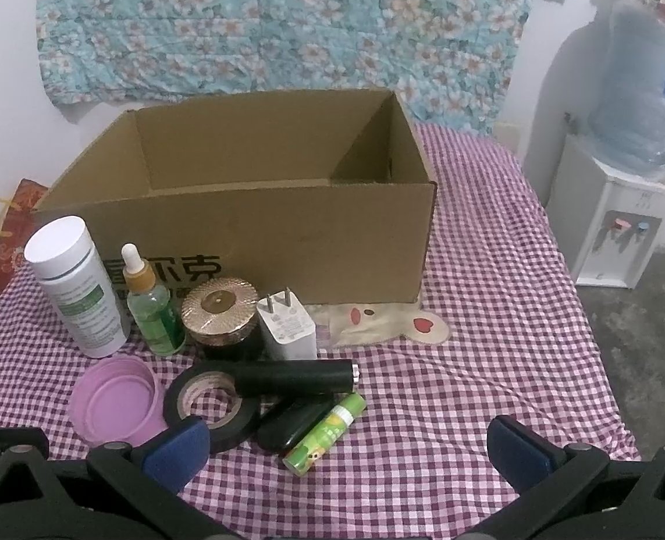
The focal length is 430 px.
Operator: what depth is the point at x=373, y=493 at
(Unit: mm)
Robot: 224 millimetres, roughly.
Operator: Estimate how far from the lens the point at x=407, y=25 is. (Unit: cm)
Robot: Approximately 86.8 centimetres.
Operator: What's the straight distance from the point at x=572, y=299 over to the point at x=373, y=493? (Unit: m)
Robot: My estimate is 0.238 metres.
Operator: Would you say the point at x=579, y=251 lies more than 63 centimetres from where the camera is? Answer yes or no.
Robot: Yes.
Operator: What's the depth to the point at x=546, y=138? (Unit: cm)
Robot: Estimated at 102.0 centimetres.
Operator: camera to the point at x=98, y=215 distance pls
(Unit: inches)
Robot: About 10.9 inches.
